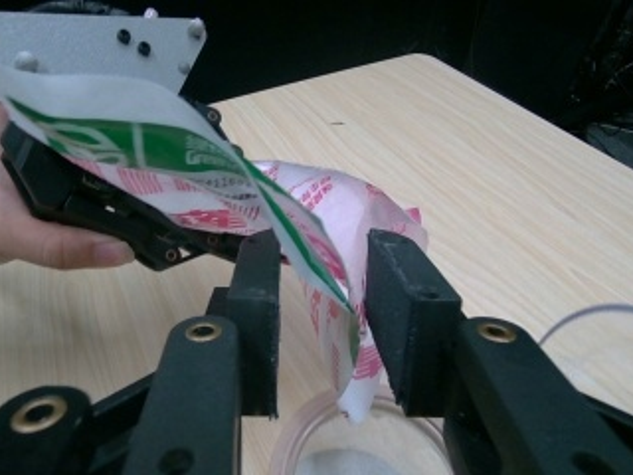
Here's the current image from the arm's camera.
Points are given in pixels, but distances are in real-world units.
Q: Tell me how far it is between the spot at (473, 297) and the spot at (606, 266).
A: About 12.2 cm.
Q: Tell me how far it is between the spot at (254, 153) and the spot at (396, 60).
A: About 29.2 cm.
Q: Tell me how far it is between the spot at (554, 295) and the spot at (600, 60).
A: About 161.8 cm.
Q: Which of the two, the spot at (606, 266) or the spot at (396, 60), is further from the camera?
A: The spot at (396, 60).
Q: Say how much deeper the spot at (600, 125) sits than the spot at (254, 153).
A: About 122.3 cm.
